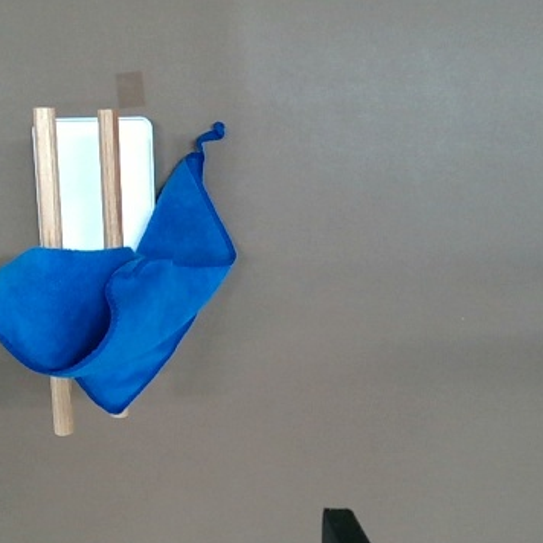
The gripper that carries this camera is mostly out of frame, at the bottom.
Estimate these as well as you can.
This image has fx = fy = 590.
the towel at (96, 318) fingertip range: 11.0 inches
